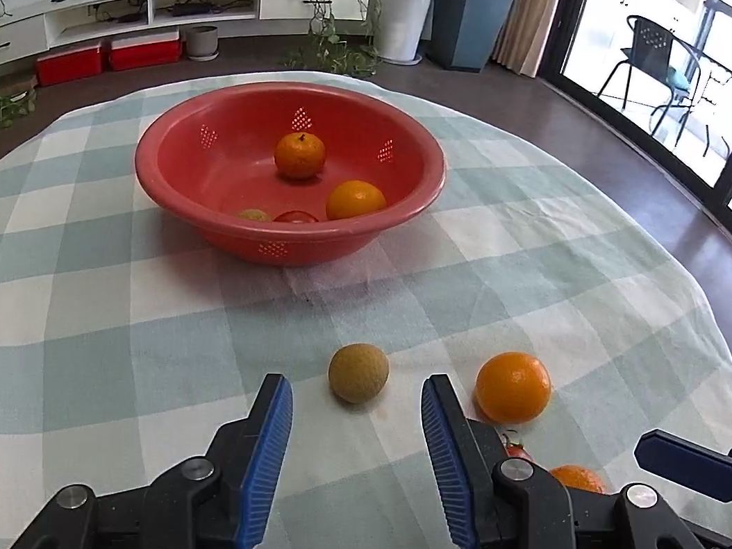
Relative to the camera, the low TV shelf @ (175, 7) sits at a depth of 63.8 inches.
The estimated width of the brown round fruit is 1.1 inches.
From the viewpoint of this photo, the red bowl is 7.8 inches away.
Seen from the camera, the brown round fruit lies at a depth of 7.4 inches.
